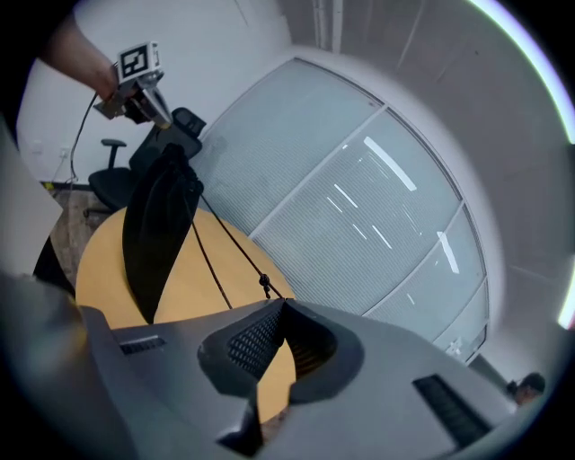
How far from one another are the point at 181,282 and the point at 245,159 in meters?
1.000

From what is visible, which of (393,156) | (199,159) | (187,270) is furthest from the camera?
(199,159)

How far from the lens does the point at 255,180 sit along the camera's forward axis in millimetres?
999

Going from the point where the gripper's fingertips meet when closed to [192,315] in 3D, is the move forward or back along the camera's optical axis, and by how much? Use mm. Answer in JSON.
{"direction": "forward", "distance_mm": 185}

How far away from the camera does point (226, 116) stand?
100.5cm

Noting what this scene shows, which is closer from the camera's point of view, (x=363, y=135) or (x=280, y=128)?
(x=363, y=135)

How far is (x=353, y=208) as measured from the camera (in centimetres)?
88.5

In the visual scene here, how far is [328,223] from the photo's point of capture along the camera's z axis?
0.923 m

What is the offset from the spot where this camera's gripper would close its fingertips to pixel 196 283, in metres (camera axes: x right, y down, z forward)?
(-0.290, 0.116, 0.274)

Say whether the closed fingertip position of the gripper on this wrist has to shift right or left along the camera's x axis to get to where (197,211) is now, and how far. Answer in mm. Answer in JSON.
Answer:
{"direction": "left", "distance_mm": 510}

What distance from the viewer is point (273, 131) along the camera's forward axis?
3.098ft

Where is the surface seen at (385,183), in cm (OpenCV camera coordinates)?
(71.9, -35.2, 82.7)

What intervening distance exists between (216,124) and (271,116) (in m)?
0.570

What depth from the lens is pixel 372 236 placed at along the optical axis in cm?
87.2

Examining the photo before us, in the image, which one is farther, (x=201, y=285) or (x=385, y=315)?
(x=385, y=315)

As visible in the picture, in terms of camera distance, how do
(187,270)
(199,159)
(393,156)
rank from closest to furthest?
1. (187,270)
2. (393,156)
3. (199,159)

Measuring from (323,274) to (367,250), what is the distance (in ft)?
1.199

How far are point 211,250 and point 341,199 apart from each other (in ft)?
2.811

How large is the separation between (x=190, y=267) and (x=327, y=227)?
82.5 centimetres

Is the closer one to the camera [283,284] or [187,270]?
[187,270]

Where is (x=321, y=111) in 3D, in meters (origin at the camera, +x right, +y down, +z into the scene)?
(0.276, -0.971, 0.862)

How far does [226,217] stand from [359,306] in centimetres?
129.6

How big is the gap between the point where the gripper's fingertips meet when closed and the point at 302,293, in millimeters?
987

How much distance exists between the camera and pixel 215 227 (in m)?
0.730

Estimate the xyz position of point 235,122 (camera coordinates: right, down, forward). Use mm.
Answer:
(-467, -1002, 995)

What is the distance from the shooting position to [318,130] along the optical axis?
883mm

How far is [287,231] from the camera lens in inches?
38.53
